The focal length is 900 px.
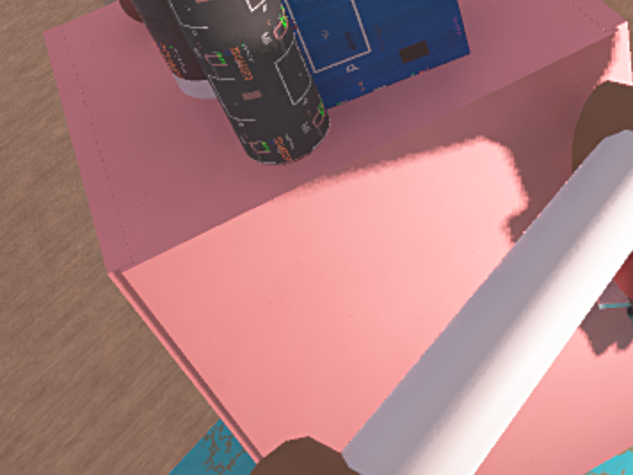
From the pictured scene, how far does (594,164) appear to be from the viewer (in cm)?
45.6

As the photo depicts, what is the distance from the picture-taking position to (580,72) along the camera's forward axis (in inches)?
20.84

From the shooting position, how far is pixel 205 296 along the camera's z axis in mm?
545

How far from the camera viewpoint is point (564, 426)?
785 mm

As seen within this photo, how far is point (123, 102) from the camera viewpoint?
2.056 feet

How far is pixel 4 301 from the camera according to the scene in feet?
9.178

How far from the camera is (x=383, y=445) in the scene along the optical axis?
356mm

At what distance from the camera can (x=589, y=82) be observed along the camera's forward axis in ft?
1.762

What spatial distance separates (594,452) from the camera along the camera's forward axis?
83.6 centimetres
